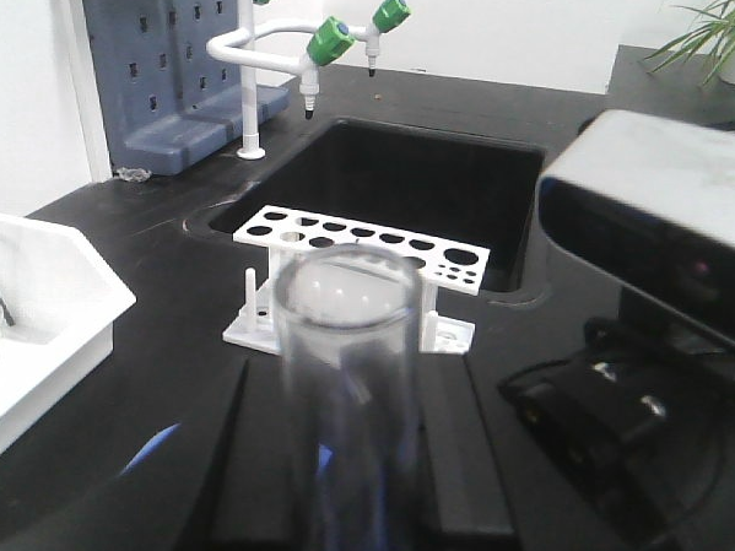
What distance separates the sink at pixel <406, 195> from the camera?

About 116.1 cm.

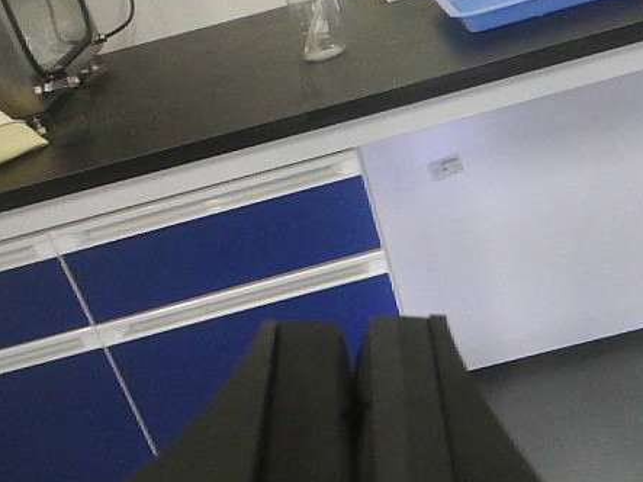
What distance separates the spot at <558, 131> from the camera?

About 123.6 cm.

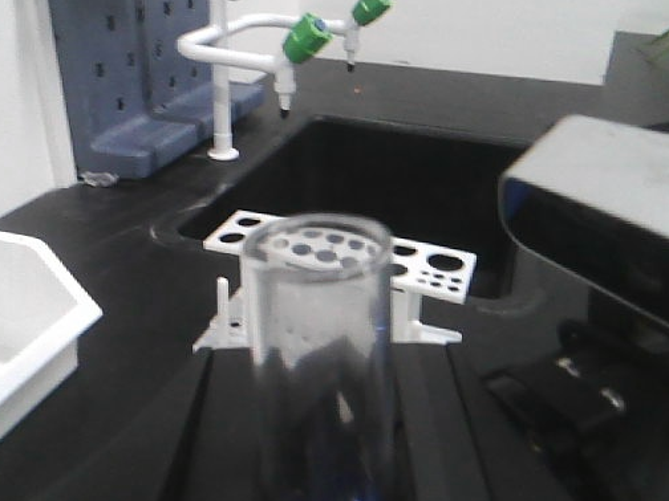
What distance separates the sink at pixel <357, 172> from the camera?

About 118.6 cm.

